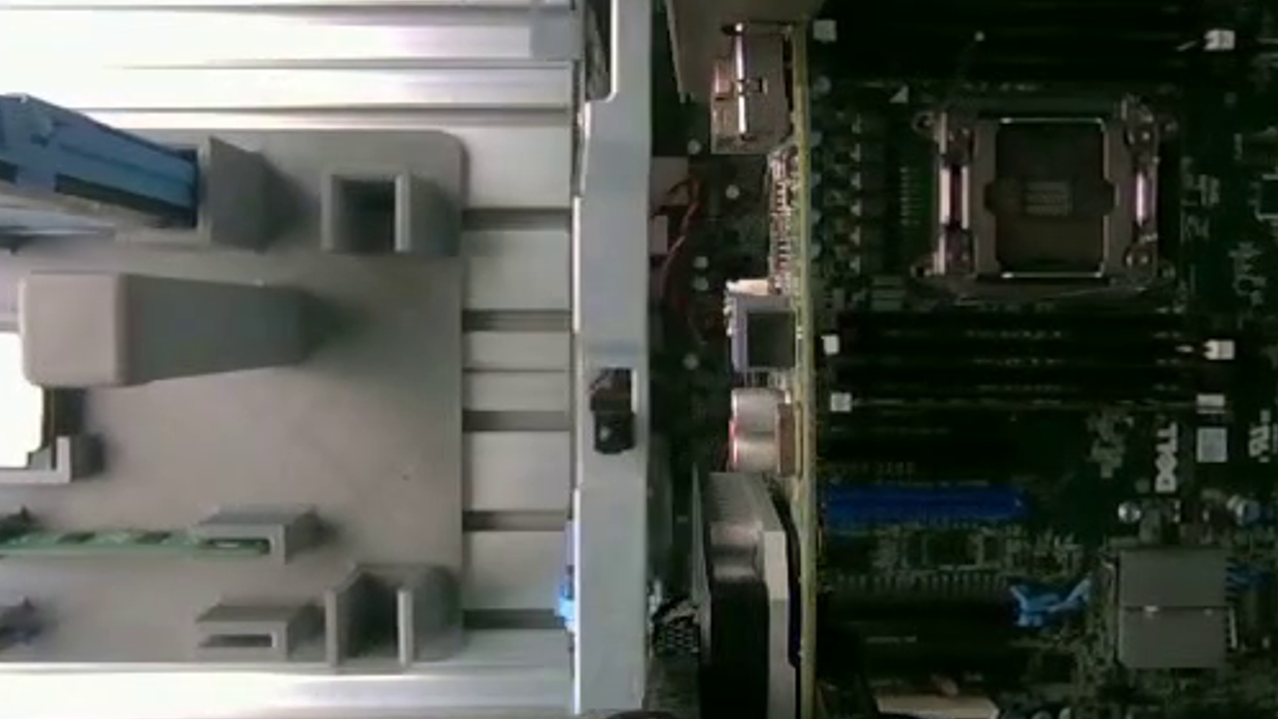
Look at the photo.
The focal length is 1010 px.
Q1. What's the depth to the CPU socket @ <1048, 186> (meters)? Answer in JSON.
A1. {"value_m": 0.381}

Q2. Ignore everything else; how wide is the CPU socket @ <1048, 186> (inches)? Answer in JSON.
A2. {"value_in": 3.3}

